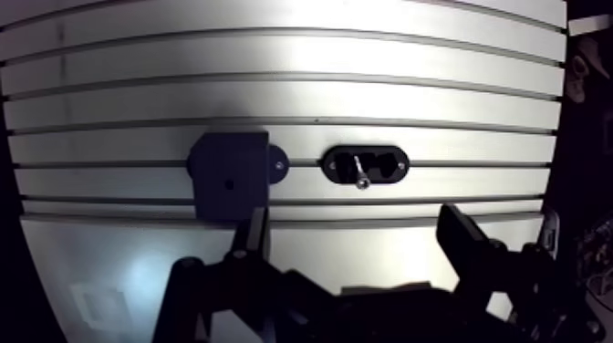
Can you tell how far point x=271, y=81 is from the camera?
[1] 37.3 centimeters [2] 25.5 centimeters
[1] 37.3 centimeters
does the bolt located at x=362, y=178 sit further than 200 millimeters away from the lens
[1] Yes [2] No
[1] Yes
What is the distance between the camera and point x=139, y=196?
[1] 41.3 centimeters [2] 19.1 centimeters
[1] 41.3 centimeters
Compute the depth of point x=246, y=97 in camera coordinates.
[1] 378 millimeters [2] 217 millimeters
[1] 378 millimeters
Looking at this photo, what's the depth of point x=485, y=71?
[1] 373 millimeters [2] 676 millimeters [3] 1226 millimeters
[1] 373 millimeters
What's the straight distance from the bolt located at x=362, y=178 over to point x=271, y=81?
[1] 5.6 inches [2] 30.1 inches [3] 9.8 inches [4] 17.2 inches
[1] 5.6 inches
